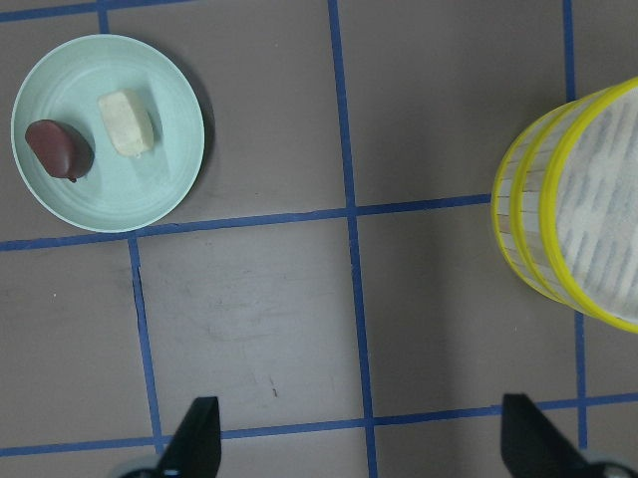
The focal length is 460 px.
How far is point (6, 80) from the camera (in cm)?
49.1
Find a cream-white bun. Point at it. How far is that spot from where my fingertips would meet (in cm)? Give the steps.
Where the fingertips would meet: pixel (357, 406), depth ≈ 16.0 cm
Cream-white bun: pixel (128, 121), depth ≈ 45.0 cm
Forward = object depth - fingertip depth = 45.0 - 16.0 = 29.0 cm
Right of the fingertips ≈ -20.2 cm
Down from the fingertips ≈ -17.2 cm
Total distance = sqrt(forward^2 + right^2 + down^2) = sqrt(29.0^2 + (-20.2)^2 + (-17.2)^2) = 39.3 cm
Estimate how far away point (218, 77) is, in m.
0.489
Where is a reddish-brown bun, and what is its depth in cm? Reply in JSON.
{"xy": [57, 149], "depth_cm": 45.7}
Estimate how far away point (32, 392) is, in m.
0.522
